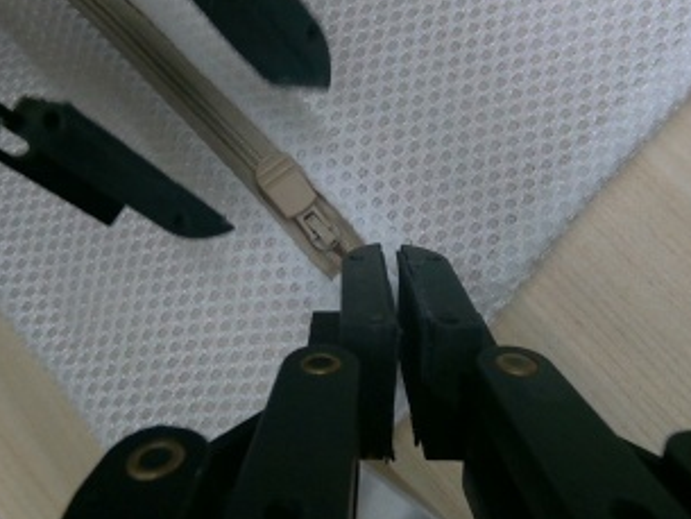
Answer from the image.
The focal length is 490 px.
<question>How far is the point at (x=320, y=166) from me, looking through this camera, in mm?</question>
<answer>132 mm</answer>
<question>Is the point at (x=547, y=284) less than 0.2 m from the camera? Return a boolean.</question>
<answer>true</answer>
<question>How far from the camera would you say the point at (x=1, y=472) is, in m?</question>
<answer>0.13 m</answer>
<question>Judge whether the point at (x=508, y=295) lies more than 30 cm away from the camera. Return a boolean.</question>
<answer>false</answer>
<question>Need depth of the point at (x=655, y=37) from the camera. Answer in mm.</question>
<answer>125 mm</answer>
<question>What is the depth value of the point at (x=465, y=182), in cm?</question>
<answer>13 cm</answer>
